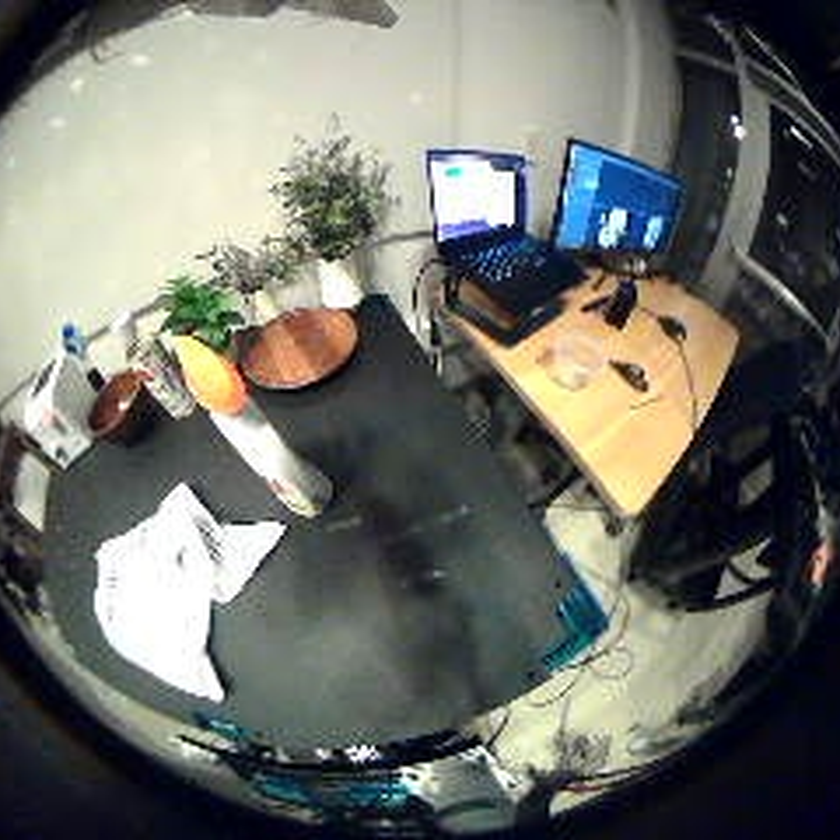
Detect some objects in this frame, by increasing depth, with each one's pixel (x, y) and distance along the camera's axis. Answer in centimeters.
orange fruit: [215, 383]; 15.5 cm
green potted plant: [194, 306]; 39.7 cm
green potted plant: [334, 194]; 47.0 cm
black computer mouse: [635, 376]; 50.3 cm
brown wooden plate: [299, 348]; 52.9 cm
black laptop: [502, 278]; 54.5 cm
green potted plant: [271, 264]; 57.0 cm
black computer monitor: [607, 201]; 69.7 cm

